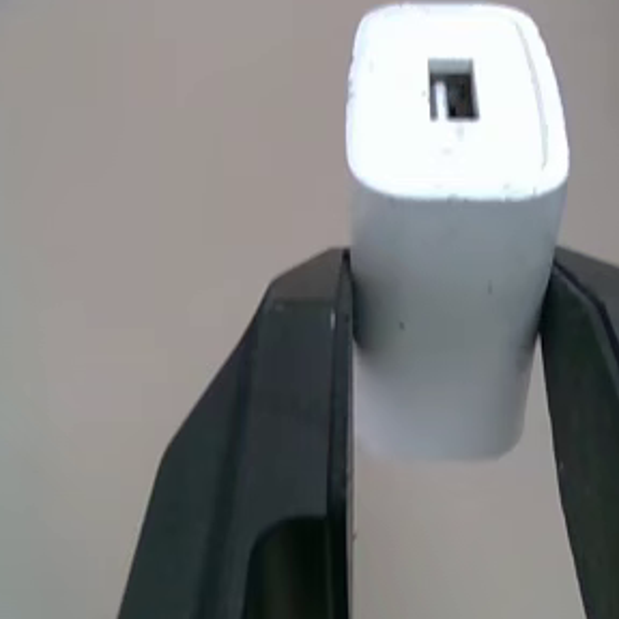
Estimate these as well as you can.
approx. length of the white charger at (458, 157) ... 57 mm
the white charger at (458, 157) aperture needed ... 21 mm
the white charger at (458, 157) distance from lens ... 86 mm
